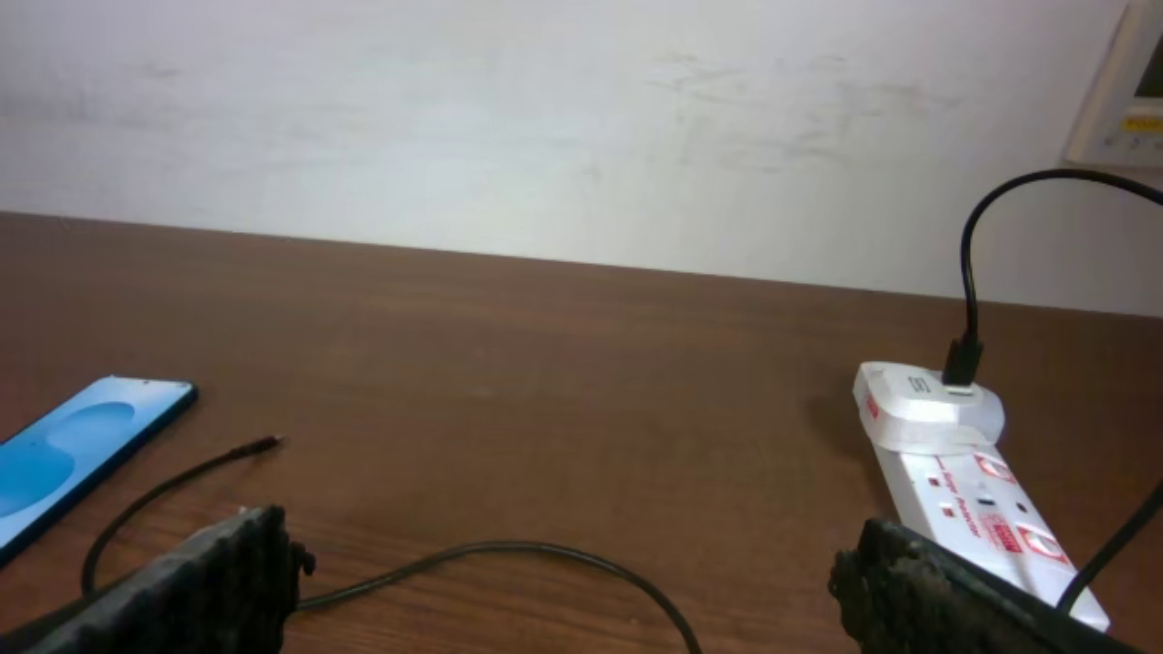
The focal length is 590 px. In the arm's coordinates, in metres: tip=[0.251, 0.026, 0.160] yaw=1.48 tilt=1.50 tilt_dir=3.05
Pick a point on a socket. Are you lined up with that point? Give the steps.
Socket: at (962, 482)
Going straight down, the gripper lands: below the picture
Error right in the picture ≈ 0.213 m
Error up in the picture ≈ 0.174 m
Picture right, in the arm's axes = (cos(yaw), sin(yaw)) = (cos(1.48), sin(1.48)) = (0.091, 0.996)
Picture up, in the arm's axes = (-sin(yaw), cos(yaw)) = (-0.996, 0.091)
Move = error right * picture right + error up * picture up = 0.213 * (0.091, 0.996) + 0.174 * (-0.996, 0.091) = (-0.154, 0.228) m
Goal = tip + move = (0.251, 0.026) + (-0.154, 0.228) = (0.097, 0.254) m
Distance to move = sqrt((-0.154)^2 + 0.228^2) = 0.275 m
Lined up (within 0.02 m)? 0.275 >= 0.02, so no
